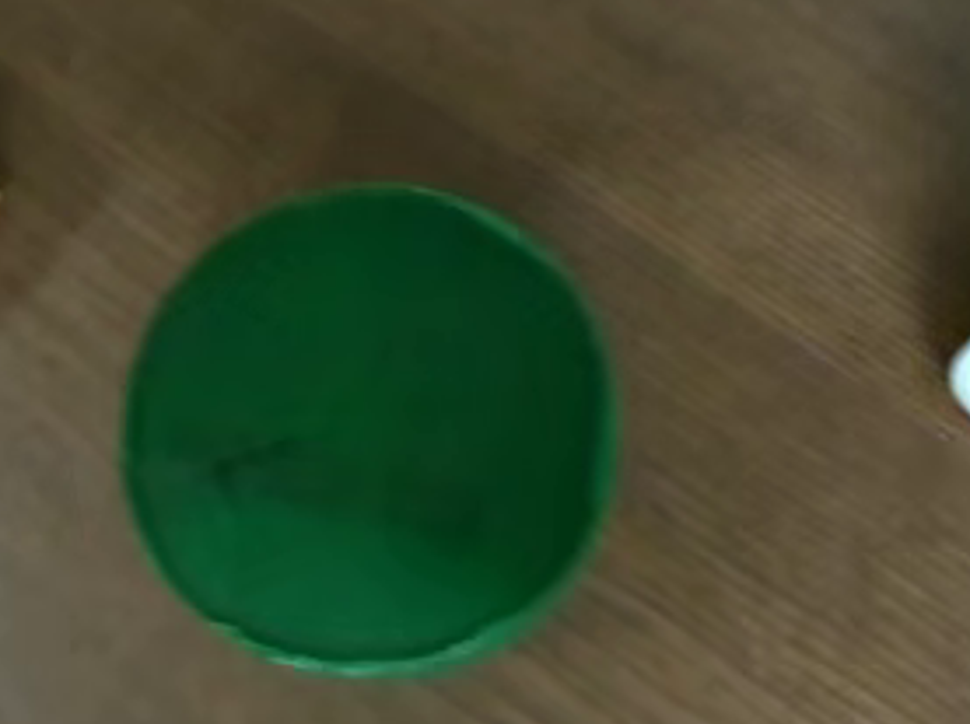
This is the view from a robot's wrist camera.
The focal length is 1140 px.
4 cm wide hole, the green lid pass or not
no

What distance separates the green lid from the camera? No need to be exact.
15 cm

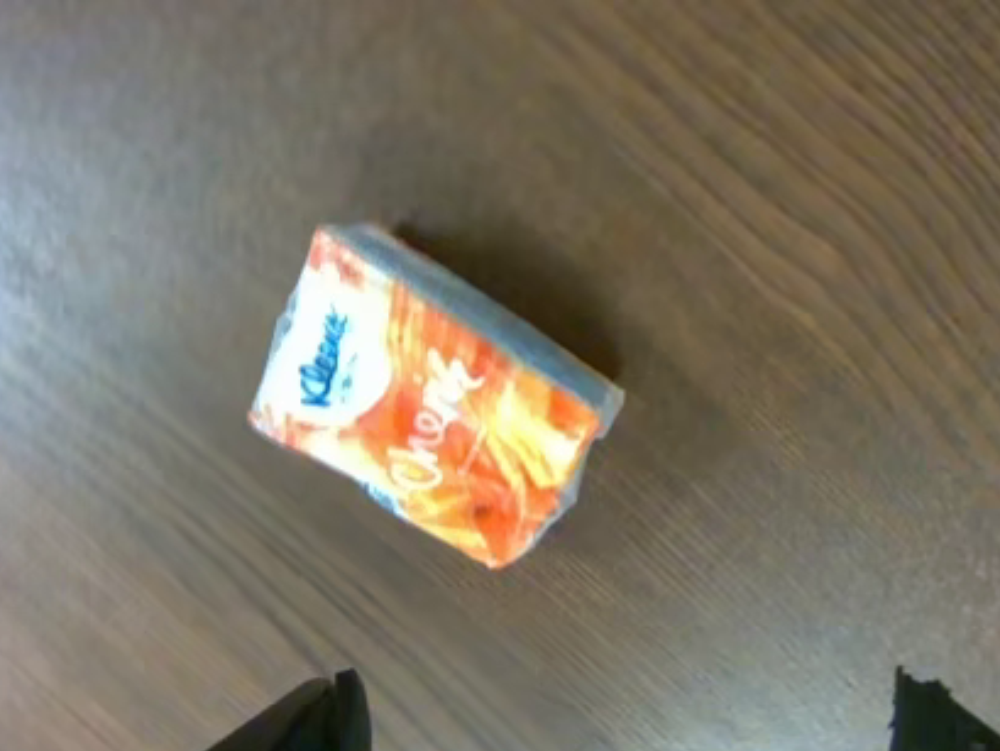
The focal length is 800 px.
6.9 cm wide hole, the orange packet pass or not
yes

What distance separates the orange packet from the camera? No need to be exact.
17 cm

